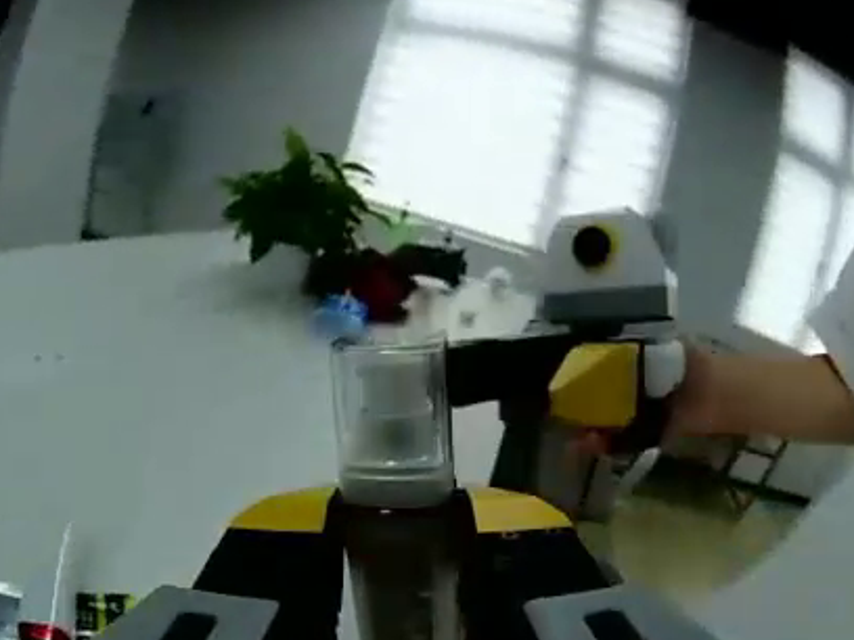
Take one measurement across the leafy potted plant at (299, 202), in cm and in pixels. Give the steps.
True size ≈ 28.3 cm
Edge pixels: (274, 170), (345, 262)
Size in the image = √((345 - 274)² + (262 - 170)²) = 116 px
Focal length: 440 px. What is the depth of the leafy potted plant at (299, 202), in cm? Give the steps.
Depth = focal length · true size / size in the image = 440 · 28.3 / 116 = 107.3 cm
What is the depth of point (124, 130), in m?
2.74
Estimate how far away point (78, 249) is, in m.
0.96
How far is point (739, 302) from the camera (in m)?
1.80
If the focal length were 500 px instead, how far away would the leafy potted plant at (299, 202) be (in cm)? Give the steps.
Depth = focal length · true size / size in the image = 500 · 28.3 / 116 = 122.0 cm
